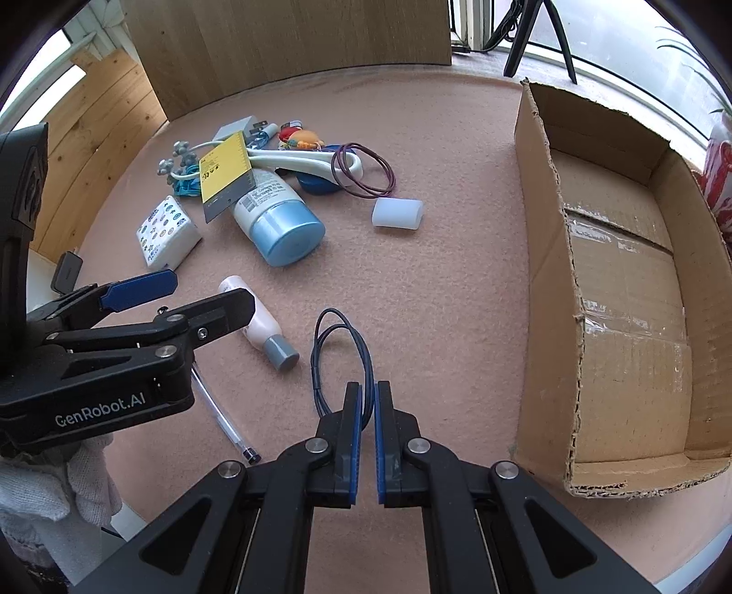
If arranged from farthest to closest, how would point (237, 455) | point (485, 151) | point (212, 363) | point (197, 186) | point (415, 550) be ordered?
point (197, 186) > point (485, 151) > point (212, 363) > point (237, 455) > point (415, 550)

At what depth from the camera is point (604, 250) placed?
14.1 centimetres

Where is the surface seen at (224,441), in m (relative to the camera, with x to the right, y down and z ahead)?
(-0.090, 0.078, 0.150)

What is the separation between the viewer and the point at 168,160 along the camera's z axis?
21.2 cm

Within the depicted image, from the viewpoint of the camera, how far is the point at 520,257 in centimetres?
15.5

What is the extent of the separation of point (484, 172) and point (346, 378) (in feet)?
0.58

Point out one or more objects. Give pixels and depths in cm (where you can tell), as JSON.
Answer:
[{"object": "open brown cardboard box", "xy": [545, 274], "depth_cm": 11.7}, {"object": "thin black looped cord", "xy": [341, 352]}]

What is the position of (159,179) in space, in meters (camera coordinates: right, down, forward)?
(-0.287, -0.190, 0.276)

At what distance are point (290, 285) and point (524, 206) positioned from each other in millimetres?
171

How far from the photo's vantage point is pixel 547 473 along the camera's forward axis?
0.250ft

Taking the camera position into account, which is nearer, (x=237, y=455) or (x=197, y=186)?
(x=237, y=455)

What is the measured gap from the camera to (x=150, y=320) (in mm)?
194

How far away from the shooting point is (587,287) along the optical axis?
0.14 m

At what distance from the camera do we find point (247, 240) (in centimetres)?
19.7

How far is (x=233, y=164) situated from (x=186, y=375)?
193 mm

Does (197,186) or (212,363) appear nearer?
(212,363)

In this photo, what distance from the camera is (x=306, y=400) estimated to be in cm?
15.1

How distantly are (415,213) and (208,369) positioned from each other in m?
0.17
